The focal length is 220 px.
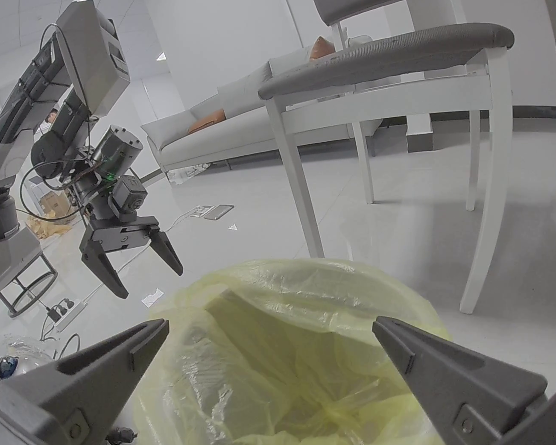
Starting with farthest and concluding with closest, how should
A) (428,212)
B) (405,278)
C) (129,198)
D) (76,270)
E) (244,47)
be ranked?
(244,47)
(76,270)
(428,212)
(405,278)
(129,198)

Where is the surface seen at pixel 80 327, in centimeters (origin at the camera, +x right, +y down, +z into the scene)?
(-71.9, 40.0, 58.7)

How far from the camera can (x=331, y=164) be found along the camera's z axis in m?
1.26

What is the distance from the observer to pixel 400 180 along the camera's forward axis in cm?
83.2

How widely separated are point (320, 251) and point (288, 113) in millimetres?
310

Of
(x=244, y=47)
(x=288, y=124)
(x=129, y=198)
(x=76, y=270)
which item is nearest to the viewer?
(x=129, y=198)

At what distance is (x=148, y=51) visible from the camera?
3946 millimetres

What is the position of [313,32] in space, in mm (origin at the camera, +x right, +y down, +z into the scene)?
(330, -1647, 1527)

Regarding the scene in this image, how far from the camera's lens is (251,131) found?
146.5 centimetres

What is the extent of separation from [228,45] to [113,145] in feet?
8.37

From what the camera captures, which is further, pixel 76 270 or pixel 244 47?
pixel 244 47

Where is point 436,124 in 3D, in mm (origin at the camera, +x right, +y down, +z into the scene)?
(1202, -720, 1360)

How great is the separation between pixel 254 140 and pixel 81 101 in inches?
54.71

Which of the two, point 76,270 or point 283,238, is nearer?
point 283,238

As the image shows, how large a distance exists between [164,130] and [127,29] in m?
3.18

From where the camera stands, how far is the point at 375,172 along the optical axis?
0.97 m

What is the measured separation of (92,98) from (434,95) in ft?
1.33

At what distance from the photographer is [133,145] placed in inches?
9.14

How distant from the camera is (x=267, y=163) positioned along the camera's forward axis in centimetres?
171.4

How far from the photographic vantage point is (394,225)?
0.61 m

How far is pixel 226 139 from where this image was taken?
5.382 feet

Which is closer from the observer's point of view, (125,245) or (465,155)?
(125,245)

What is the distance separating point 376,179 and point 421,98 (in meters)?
0.73
